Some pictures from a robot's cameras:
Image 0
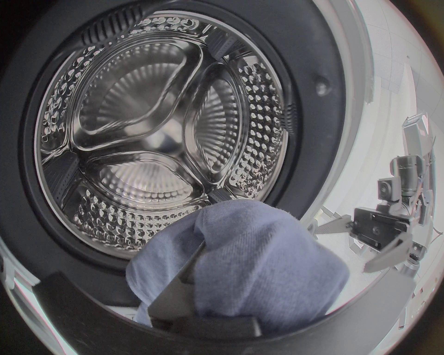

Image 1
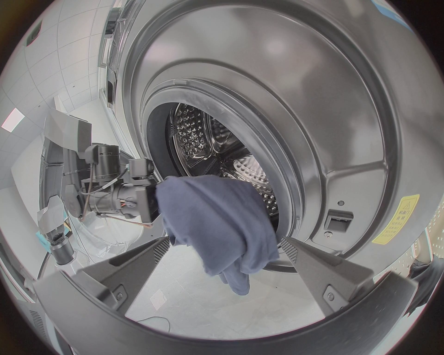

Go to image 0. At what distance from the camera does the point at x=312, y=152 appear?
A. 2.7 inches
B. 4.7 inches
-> B.
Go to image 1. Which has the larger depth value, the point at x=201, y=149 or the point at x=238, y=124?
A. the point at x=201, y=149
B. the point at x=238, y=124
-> A.
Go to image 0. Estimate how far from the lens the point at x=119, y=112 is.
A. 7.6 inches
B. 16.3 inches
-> A.
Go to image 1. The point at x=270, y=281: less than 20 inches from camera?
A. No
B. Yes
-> B.
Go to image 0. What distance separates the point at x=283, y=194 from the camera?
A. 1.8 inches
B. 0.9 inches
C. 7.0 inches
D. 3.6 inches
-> C.
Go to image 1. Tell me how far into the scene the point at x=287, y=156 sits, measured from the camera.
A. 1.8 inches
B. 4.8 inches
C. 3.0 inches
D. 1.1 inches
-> C.
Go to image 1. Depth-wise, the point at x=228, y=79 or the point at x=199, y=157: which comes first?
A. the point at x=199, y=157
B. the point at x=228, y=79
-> B.
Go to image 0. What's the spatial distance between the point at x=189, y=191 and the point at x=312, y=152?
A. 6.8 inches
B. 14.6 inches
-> B.
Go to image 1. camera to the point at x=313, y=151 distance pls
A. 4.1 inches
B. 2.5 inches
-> B.
